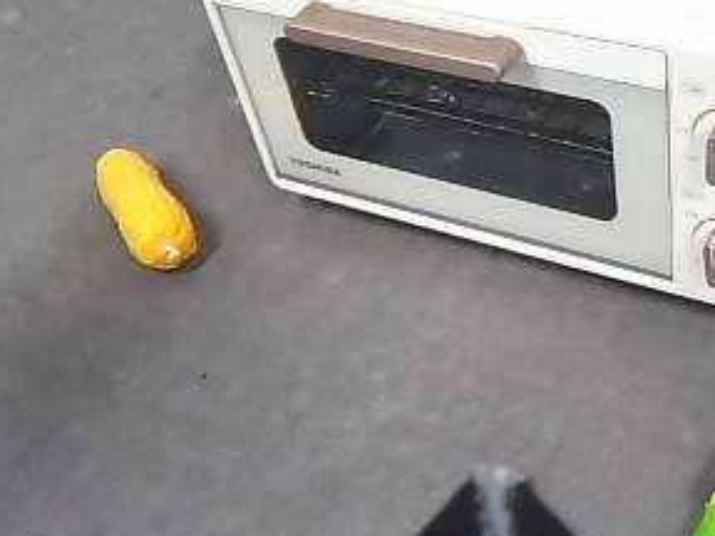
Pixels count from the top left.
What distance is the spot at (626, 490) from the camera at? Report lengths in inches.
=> 23.2 inches.
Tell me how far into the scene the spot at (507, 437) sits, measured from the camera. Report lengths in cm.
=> 63.0 centimetres.
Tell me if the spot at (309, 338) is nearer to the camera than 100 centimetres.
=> Yes.
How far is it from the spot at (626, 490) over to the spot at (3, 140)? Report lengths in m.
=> 0.581 metres.
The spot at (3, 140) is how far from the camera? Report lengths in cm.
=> 92.8 centimetres.
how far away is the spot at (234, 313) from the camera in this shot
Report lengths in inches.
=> 29.2 inches.
